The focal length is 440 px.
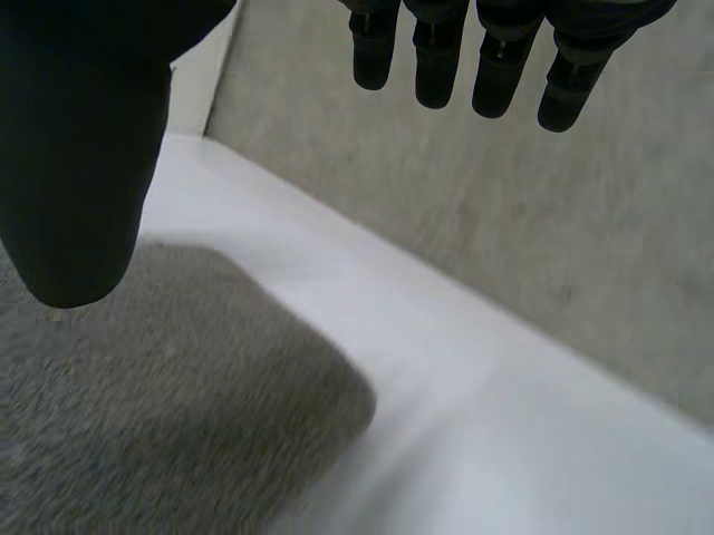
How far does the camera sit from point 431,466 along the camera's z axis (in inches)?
11.28

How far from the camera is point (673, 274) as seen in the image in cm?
56.2

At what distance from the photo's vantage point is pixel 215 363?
0.294 metres

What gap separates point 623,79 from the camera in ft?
1.866

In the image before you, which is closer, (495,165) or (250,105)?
(495,165)

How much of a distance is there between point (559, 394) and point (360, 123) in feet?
1.743

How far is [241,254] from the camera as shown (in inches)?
18.25

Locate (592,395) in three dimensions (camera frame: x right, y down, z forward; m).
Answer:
(0.284, 0.155, 0.516)

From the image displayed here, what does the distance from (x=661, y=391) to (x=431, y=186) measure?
433 millimetres

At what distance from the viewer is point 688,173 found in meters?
0.544

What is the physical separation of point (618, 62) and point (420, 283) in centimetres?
38.9

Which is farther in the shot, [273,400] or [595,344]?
[595,344]

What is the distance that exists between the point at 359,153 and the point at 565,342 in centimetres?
45.1

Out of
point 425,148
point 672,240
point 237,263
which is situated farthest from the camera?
point 425,148

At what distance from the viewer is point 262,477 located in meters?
0.231

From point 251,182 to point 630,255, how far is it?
58.3 centimetres

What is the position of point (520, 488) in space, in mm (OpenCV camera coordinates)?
(116, 156, 301)

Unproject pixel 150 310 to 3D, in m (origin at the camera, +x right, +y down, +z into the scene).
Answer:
(-0.147, 0.034, 0.318)

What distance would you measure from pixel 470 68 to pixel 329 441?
599 mm

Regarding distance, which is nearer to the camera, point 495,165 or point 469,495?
point 469,495

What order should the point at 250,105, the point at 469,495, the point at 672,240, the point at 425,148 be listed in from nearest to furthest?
1. the point at 469,495
2. the point at 672,240
3. the point at 425,148
4. the point at 250,105

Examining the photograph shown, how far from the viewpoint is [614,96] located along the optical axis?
0.576 metres

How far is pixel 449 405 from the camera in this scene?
36.1 centimetres
